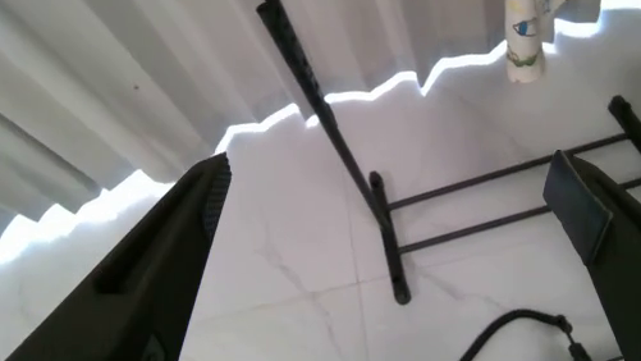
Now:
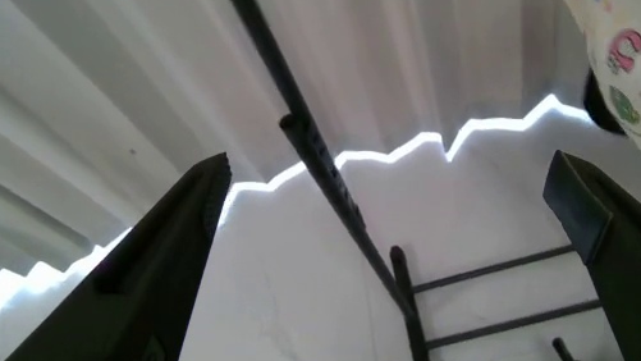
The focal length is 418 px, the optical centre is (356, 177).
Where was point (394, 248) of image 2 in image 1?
[373, 174]
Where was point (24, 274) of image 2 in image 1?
[38, 219]
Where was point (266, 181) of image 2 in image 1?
[259, 121]
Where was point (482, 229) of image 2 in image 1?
[451, 154]
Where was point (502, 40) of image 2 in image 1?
out of view
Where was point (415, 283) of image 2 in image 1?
[390, 201]
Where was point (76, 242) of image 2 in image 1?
[85, 185]
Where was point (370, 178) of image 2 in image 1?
[354, 115]
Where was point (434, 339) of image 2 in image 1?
[405, 245]
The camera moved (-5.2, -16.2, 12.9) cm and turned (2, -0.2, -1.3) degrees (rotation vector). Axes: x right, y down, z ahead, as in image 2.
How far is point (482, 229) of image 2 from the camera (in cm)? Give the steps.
Match in image 1: (451, 154)
Lens distortion: small
With the camera's turn undone = (451, 154) rotated by (-2, 0.2, 1.3) degrees = (453, 171)
Parallax in y = 171 − 229 = -58 px
Pixels from centre = 171 − 177 = -6 px
Depth = (focal length × move down − pixels from centre × move ahead) / parallax = (418 × (-16.2) − (-6) × 12.9) / (-58) = (-6771.6 − (-77.4)) / (-58) = -6694.2 / (-58) = 115.4 cm
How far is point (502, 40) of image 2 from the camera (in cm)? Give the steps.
Match in image 1: out of view, so can't triangulate
Depth by eye ≈ 108.2 cm
